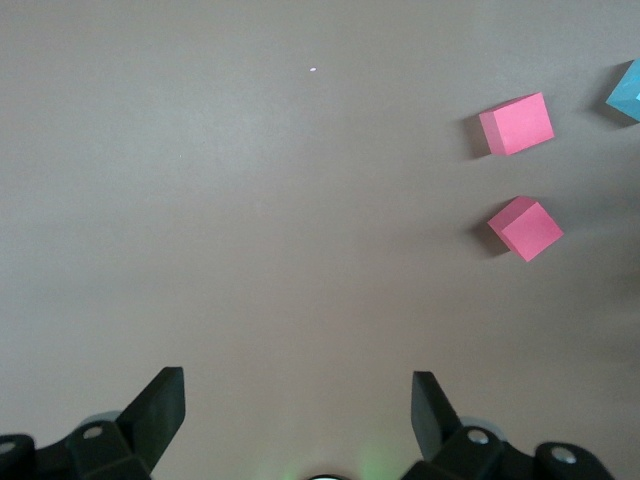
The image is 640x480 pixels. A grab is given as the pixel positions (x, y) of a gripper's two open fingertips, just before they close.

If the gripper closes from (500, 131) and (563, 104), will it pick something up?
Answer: No

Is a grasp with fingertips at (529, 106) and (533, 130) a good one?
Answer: No

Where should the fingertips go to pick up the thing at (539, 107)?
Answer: [[503, 98], [522, 153]]

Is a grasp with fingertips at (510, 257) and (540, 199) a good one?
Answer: Yes

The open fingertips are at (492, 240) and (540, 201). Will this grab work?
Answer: Yes

